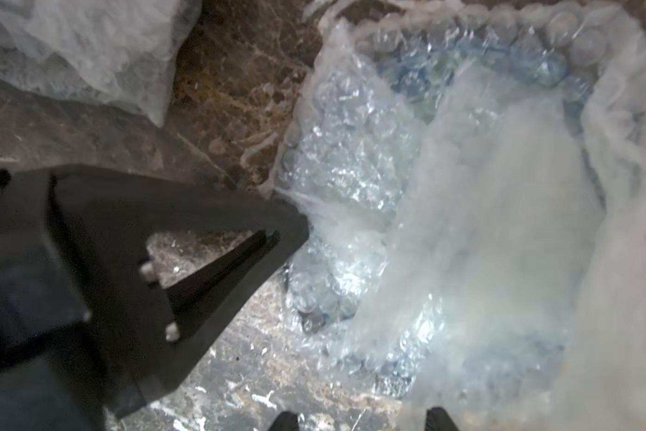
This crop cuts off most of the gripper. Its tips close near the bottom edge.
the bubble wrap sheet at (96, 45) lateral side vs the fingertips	left
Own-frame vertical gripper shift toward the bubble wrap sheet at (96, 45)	up
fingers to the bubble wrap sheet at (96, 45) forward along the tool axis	83 mm
